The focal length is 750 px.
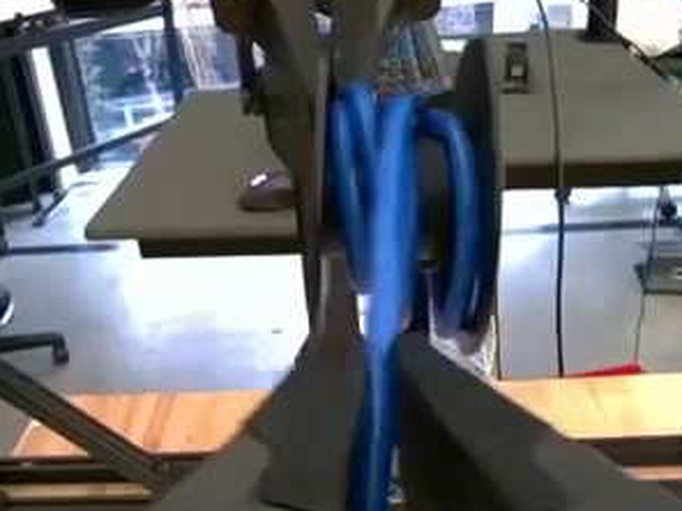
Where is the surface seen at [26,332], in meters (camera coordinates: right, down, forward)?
(-1.060, 0.260, 2.454)

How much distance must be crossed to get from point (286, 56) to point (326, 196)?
0.050 m

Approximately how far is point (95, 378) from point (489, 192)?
2.216 metres

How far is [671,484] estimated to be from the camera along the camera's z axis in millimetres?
680

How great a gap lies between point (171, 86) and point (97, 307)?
124.6 cm

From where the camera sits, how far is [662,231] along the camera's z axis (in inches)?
112.81

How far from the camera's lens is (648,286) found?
251.6 cm

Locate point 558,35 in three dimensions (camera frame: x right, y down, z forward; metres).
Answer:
(0.388, -0.394, 1.338)

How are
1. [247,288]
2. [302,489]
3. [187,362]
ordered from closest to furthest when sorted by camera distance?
[302,489] < [187,362] < [247,288]

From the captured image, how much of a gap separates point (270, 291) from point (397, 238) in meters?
2.479

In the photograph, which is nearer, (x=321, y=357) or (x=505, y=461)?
(x=505, y=461)

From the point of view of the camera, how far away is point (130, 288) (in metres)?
2.667

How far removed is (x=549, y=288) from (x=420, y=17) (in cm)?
242.3

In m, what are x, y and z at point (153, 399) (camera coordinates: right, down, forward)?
(-0.212, 0.162, 0.833)

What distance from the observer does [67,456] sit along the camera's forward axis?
752 mm

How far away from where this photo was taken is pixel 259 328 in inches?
93.86

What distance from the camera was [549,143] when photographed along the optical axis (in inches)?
35.25

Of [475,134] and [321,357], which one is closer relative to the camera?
[321,357]

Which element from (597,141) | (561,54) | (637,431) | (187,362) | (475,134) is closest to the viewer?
(475,134)

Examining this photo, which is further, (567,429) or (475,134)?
(567,429)

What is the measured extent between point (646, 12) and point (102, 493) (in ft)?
9.077

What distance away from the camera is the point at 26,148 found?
3003 millimetres

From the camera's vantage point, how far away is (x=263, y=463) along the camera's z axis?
0.066m
